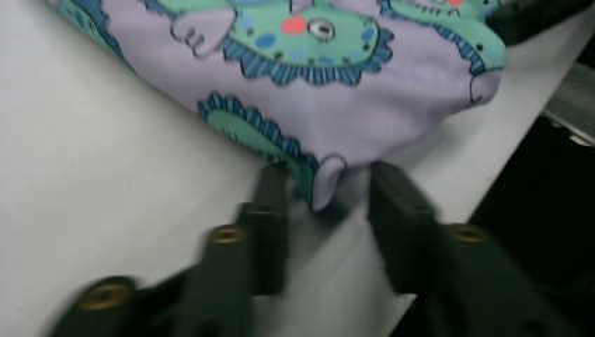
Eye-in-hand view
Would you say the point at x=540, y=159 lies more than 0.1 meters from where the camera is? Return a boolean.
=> true
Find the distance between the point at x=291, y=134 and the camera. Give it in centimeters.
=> 9.0 centimeters
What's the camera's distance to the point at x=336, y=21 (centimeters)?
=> 10.3 centimeters
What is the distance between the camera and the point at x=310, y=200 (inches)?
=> 3.2 inches
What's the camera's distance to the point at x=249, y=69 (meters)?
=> 0.096 meters
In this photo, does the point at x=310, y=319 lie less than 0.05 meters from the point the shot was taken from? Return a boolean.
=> false
